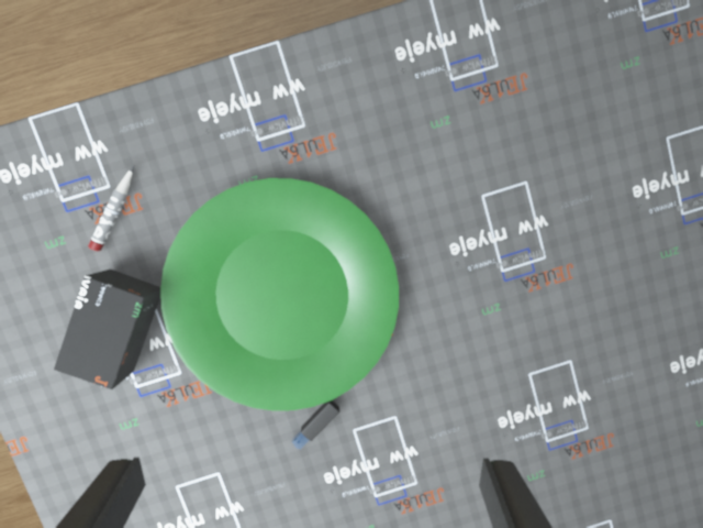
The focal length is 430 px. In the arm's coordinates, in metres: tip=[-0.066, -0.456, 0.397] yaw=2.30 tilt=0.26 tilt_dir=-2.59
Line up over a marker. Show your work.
Marker: pixel (111, 213)
Going straight down, the gripper lands at: (324, 282)
Gap right in the image ≈ -0.193 m
Gap up in the image ≈ 0.066 m
Image right, in the arm's axes = (cos(yaw), sin(yaw)) = (cos(2.30), sin(2.30)) = (-0.666, 0.746)
Image up, in the arm's axes = (-sin(yaw), cos(yaw)) = (-0.746, -0.666)
Move = gap right × image right + gap up × image up = -0.193 × (-0.666, 0.746) + 0.066 × (-0.746, -0.666) = (0.079, -0.188) m
Target = tip + move = (-0.066, -0.456) + (0.079, -0.188) = (0.013, -0.644) m
Length of the move = √(0.079² + (-0.188)²) = 0.204 m
Lined up before the move (within 0.02 m)? 0.204 ≥ 0.02, so no
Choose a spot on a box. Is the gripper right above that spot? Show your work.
Box: pixel (108, 328)
Going straight down, the gripper lands at: (324, 282)
Gap right in the image ≈ -0.187 m
Gap up in the image ≈ -0.032 m
Image right, in the arm's axes = (cos(yaw), sin(yaw)) = (cos(2.30), sin(2.30)) = (-0.666, 0.746)
Image up, in the arm's axes = (-sin(yaw), cos(yaw)) = (-0.746, -0.666)
Move = gap right × image right + gap up × image up = -0.187 × (-0.666, 0.746) + (-0.032) × (-0.746, -0.666) = (0.148, -0.118) m
Target = tip + move = (-0.066, -0.456) + (0.148, -0.118) = (0.082, -0.574) m
Length of the move = √(0.148² + (-0.118)²) = 0.189 m
Lined up (within 0.02 m)? 0.189 ≥ 0.02, so no
